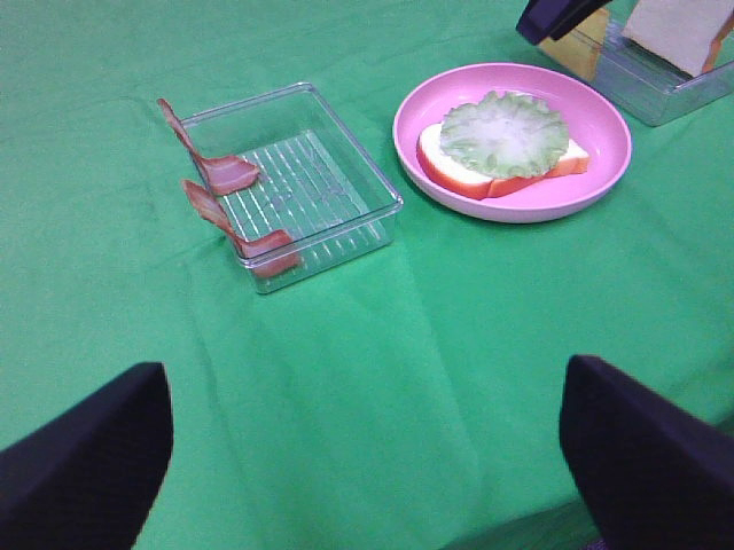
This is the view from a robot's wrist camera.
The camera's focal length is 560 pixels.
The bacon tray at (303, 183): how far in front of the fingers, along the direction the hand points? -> 40.8 cm.
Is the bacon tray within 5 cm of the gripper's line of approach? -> No.
